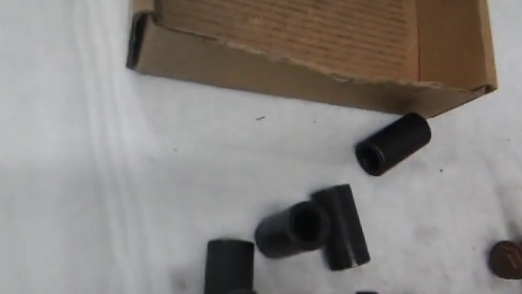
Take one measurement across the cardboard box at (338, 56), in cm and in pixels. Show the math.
Physical span ≈ 15.2 cm
Edge pixels: (128, 56), (493, 56)
Span in the image = 493 − 128 = 365 px
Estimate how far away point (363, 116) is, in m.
0.215
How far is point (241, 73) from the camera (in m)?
0.174
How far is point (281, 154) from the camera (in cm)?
19.3
